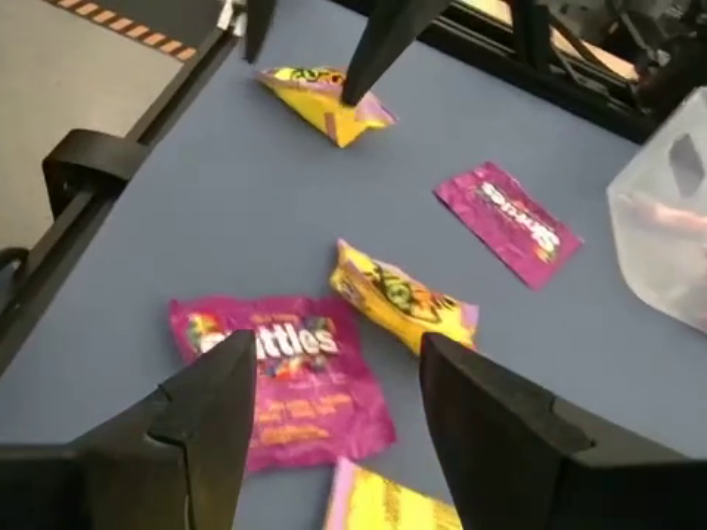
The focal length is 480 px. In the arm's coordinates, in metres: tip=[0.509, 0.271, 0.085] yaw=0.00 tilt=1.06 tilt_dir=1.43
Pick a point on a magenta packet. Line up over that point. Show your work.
Magenta packet: at (322, 421)
Spot straight below the gripper: (275, 454)
Gap right in the image: about 0.018 m
Gap up in the image: about 0.013 m
Image right, in the arm's axes = (cos(yaw), sin(yaw)) = (cos(0.00), sin(0.00)) = (1.000, 0.000)
Image up, in the arm's axes = (-sin(yaw), cos(yaw)) = (0.000, 1.000)
Move = gap right * image right + gap up * image up = 0.018 * (1.000, 0.000) + 0.013 * (0.000, 1.000) = (0.018, 0.013) m
Target = tip + move = (0.509, 0.271) + (0.018, 0.013) = (0.527, 0.284) m
Distance to move = sqrt(0.018^2 + 0.013^2) = 0.022 m
Already lined up (within 0.02 m)? 0.022 >= 0.02, so no
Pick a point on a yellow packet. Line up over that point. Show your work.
Yellow packet: at (372, 505)
Spot straight below the gripper: (275, 454)
Gap right in the image: about 0.036 m
Gap up in the image: about -0.015 m
Image right, in the arm's axes = (cos(yaw), sin(yaw)) = (cos(0.00), sin(0.00)) = (1.000, 0.000)
Image up, in the arm's axes = (-sin(yaw), cos(yaw)) = (0.000, 1.000)
Move = gap right * image right + gap up * image up = 0.036 * (1.000, 0.000) + (-0.015) * (0.000, 1.000) = (0.036, -0.015) m
Target = tip + move = (0.509, 0.271) + (0.036, -0.015) = (0.545, 0.256) m
Distance to move = sqrt(0.036^2 + (-0.015)^2) = 0.039 m
Already lined up (within 0.02 m)? 0.039 >= 0.02, so no
